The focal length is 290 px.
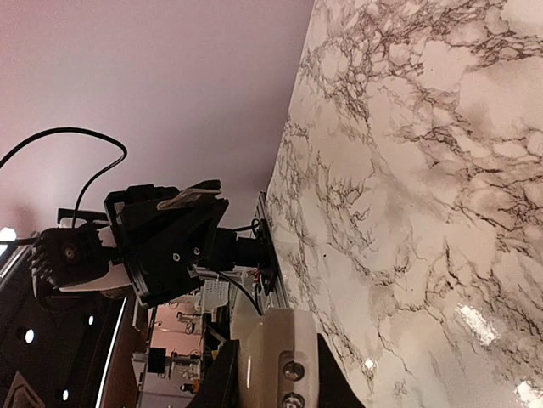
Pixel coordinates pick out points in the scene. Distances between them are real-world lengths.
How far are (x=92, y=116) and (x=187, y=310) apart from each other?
135.06 inches

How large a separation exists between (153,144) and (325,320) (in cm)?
59.2

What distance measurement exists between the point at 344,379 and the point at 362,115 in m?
0.283

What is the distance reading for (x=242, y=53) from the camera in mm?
624

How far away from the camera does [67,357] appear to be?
2965 mm

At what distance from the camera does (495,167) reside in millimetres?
130

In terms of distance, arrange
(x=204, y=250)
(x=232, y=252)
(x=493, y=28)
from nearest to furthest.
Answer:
(x=493, y=28) → (x=204, y=250) → (x=232, y=252)

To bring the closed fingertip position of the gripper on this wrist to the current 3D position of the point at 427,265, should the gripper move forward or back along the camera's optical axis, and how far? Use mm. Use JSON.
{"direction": "forward", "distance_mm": 84}

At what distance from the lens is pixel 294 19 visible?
599 millimetres

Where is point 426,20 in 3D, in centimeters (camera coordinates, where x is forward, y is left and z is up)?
(18.9, -13.8, 15.4)

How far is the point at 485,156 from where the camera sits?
0.138m

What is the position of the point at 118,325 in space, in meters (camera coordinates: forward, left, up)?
(4.011, 2.353, -1.987)

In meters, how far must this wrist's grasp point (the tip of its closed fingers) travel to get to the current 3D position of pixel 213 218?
0.118

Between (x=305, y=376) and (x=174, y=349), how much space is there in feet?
13.425

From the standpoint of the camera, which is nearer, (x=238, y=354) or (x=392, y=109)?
(x=238, y=354)

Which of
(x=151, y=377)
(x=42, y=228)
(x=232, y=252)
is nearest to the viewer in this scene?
(x=232, y=252)

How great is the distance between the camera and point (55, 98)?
23.27 inches

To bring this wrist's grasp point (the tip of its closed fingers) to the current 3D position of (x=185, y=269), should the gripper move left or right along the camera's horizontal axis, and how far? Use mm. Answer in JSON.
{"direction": "left", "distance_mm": 68}

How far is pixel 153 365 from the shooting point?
303.7 cm

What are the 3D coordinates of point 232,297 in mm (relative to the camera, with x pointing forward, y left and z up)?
(1050, 119, -354)

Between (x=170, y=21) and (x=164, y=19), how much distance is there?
1.5 cm

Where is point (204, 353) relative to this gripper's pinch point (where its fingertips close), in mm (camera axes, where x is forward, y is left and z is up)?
(3145, 752, -1813)

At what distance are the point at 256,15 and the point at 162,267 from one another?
24.38 inches

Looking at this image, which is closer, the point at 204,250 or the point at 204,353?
the point at 204,250

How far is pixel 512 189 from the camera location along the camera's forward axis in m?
0.117

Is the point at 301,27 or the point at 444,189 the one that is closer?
the point at 444,189

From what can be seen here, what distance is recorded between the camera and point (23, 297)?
2.350 meters
